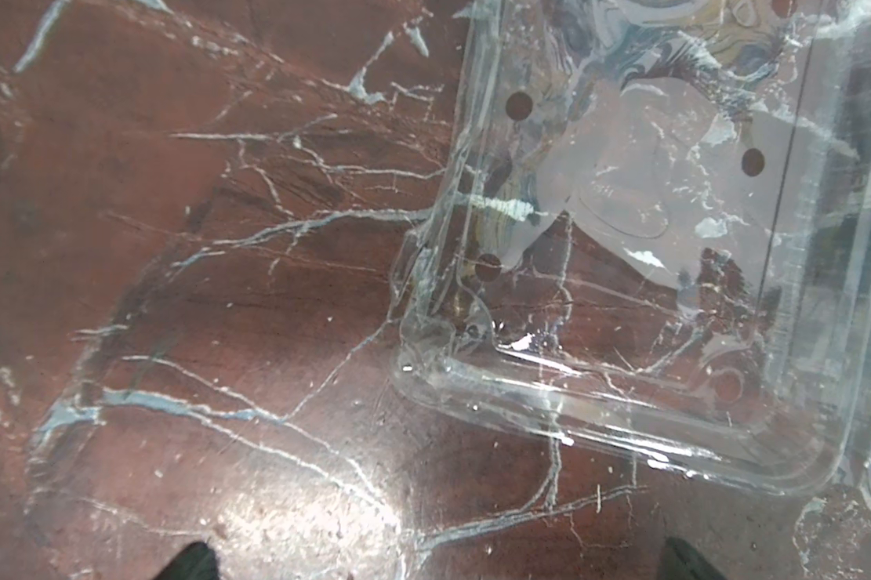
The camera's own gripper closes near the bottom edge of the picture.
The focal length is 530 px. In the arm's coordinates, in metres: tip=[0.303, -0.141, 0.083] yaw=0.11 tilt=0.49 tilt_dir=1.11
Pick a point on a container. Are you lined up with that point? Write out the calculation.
Container: pixel (746, 263)
Spot straight below the gripper: (371, 426)
Error right in the image ~ 0.135 m
Error up in the image ~ 0.045 m
Image right, in the arm's axes = (cos(yaw), sin(yaw)) = (cos(0.11), sin(0.11)) = (0.994, 0.110)
Image up, in the arm's axes = (-sin(yaw), cos(yaw)) = (-0.110, 0.994)
Move = error right * image right + error up * image up = 0.135 * (0.994, 0.110) + 0.045 * (-0.110, 0.994) = (0.129, 0.060) m
Goal = tip + move = (0.303, -0.141) + (0.129, 0.060) = (0.432, -0.081) m
Distance to move = sqrt(0.129**2 + 0.060**2) = 0.142 m
Lined up (within 0.02 m)? 0.142 >= 0.02, so no
